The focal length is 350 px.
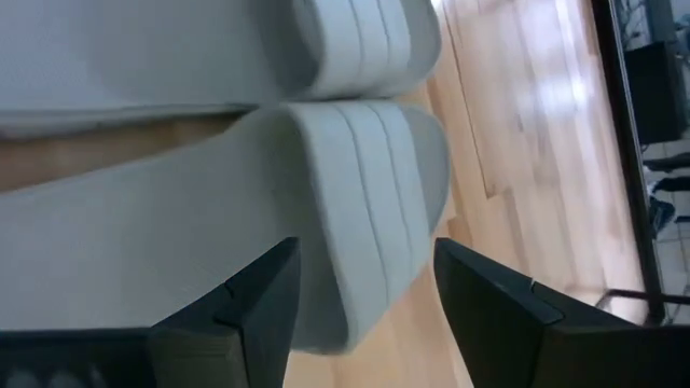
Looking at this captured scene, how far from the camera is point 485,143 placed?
0.299 meters

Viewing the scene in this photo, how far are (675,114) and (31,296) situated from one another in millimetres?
2945

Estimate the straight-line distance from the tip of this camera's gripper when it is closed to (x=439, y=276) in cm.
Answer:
1.9

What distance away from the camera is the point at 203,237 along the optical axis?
0.452 ft

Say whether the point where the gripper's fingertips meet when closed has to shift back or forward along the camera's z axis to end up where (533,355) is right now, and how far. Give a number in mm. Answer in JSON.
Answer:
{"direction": "back", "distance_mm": 48}

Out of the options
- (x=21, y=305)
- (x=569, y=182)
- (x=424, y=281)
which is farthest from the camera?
(x=569, y=182)

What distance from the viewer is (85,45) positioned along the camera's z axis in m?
0.130

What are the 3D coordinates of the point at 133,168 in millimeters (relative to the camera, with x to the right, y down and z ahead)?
(-78, -9, 129)

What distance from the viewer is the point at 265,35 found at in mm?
169

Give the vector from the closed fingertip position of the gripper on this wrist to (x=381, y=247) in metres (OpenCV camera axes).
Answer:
(0.003, 0.002, 0.026)

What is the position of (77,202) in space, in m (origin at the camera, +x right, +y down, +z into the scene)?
(-0.091, 0.003, 0.119)

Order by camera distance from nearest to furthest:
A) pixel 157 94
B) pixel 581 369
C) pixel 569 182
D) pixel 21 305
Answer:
1. pixel 581 369
2. pixel 21 305
3. pixel 157 94
4. pixel 569 182

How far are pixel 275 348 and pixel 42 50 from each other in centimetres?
12.7

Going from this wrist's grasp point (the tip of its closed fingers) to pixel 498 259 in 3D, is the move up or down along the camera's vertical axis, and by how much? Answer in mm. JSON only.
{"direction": "down", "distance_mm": 38}

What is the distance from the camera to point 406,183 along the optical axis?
0.153m

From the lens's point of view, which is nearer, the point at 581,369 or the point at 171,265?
the point at 581,369

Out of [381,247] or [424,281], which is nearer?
[381,247]

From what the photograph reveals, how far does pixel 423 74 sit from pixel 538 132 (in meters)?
0.212

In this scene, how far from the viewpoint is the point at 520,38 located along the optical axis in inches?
13.82

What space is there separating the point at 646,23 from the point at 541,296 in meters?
3.384

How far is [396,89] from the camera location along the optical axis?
0.636ft

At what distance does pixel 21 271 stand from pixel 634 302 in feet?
2.145

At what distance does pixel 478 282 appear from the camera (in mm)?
79

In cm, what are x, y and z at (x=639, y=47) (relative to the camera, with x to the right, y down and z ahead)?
(182.8, -90.5, 215.8)

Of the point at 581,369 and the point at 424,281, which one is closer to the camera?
the point at 581,369

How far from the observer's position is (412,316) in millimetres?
236

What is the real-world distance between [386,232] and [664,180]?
4141mm
